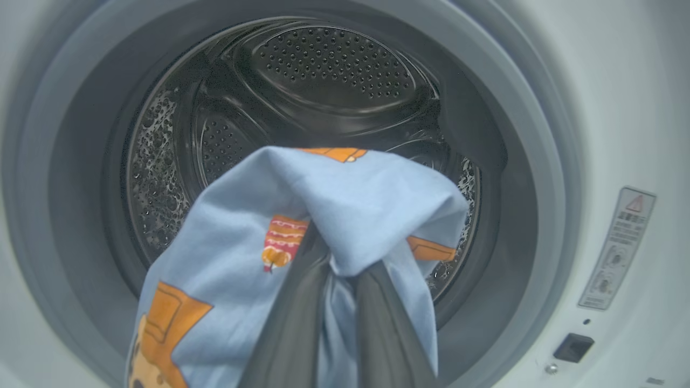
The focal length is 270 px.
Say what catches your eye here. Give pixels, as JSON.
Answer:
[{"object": "light-blue garment", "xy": [302, 215]}]

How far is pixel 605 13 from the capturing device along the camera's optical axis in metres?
0.111

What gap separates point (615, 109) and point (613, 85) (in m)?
0.012

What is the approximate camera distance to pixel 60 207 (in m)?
0.146

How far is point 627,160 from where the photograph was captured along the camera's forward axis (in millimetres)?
135

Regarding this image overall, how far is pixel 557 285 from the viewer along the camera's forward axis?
0.531 feet

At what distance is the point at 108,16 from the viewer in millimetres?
108

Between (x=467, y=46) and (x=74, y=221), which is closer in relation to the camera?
(x=467, y=46)

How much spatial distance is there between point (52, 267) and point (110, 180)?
6.2cm

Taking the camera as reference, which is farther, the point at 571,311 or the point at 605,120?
the point at 571,311

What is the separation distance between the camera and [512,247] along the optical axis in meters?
0.169

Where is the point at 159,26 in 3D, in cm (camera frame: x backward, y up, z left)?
(-12.1, 7.6, 8.5)

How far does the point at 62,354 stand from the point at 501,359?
11.96 inches

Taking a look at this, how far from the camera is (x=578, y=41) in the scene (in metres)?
0.116

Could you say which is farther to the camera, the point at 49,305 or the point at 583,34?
the point at 49,305

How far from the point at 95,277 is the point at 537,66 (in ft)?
0.929

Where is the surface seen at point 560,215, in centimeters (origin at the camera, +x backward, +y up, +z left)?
(-14.3, -1.5, -12.0)

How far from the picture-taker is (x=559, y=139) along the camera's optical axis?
0.129 metres
